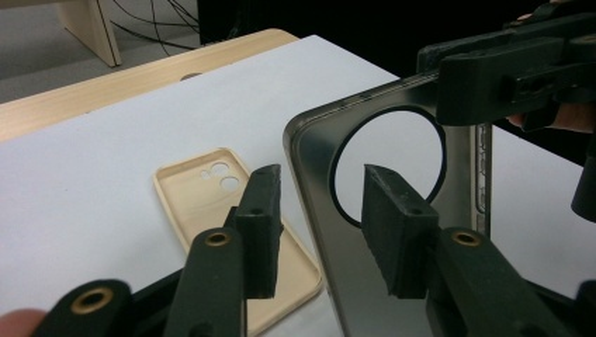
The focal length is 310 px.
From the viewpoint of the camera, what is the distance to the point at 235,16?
1.403 metres

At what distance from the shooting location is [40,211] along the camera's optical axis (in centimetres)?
24.4

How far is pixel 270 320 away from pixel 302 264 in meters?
0.051

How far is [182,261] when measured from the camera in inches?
9.17

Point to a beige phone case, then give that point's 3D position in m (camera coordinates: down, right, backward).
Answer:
(218,209), at (0.036, -0.069, -0.269)

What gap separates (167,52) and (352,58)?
58.91 inches

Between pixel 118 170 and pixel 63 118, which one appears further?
pixel 63 118

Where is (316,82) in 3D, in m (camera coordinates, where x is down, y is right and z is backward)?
(-0.128, 0.029, -0.449)

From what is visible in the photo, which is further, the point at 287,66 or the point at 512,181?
the point at 287,66

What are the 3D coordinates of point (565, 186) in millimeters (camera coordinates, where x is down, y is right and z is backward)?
(21, 324, -365)

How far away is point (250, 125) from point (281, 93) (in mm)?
83

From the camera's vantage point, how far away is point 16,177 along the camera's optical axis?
10.28 inches

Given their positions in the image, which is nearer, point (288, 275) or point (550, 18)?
point (550, 18)

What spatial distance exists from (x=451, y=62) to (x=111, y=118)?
34.6cm

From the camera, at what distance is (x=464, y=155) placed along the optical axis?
0.128m

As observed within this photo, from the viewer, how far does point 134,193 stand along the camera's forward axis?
27.0cm

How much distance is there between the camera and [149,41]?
69.07 inches

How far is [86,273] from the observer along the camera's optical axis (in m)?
0.216
